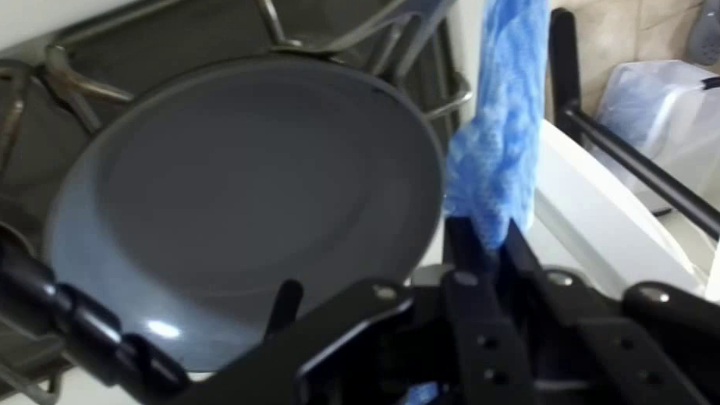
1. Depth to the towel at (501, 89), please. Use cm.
It's roughly 15.1 centimeters from the lens.
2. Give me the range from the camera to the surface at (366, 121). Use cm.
It's about 32.6 centimeters away.
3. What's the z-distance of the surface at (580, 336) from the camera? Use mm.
I'd say 99 millimeters.
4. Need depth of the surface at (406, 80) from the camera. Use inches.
About 14.5 inches.
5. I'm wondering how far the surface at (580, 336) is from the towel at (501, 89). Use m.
Estimated: 0.075 meters.
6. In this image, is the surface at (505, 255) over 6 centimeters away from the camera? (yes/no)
Yes
